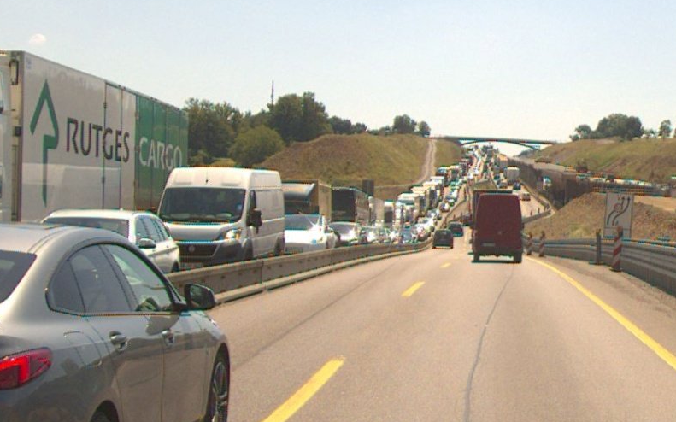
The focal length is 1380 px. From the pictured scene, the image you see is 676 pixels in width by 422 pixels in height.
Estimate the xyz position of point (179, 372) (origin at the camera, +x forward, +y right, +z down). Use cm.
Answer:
(758, -84, 83)

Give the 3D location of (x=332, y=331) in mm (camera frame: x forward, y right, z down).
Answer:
(18423, -73, 1514)

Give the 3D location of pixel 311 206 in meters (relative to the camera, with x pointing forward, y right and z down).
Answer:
(71.09, -1.31, -0.23)

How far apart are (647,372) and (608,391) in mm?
1828

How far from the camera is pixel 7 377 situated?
5224 mm

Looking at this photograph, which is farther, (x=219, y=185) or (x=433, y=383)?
(x=219, y=185)

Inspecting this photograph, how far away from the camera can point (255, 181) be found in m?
31.1

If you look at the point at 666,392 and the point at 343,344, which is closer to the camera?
the point at 666,392

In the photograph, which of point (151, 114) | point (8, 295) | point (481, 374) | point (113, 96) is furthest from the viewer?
point (151, 114)

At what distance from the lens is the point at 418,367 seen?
13.9 m

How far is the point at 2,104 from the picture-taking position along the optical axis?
24.0m

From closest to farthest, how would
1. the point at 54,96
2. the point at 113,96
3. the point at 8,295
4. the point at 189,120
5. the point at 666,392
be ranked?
the point at 8,295
the point at 666,392
the point at 54,96
the point at 113,96
the point at 189,120

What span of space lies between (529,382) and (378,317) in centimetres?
843

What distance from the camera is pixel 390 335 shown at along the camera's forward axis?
17839 millimetres

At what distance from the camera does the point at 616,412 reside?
10.9 metres

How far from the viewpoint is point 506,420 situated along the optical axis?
10.5 metres

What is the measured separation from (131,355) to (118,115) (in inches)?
977

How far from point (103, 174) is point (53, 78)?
3824mm

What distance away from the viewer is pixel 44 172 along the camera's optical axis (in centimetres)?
2600

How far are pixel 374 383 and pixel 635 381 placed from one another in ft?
8.35

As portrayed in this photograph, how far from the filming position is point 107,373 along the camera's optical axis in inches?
247

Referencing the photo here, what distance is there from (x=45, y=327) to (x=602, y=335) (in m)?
13.3

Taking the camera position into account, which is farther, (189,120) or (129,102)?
(189,120)
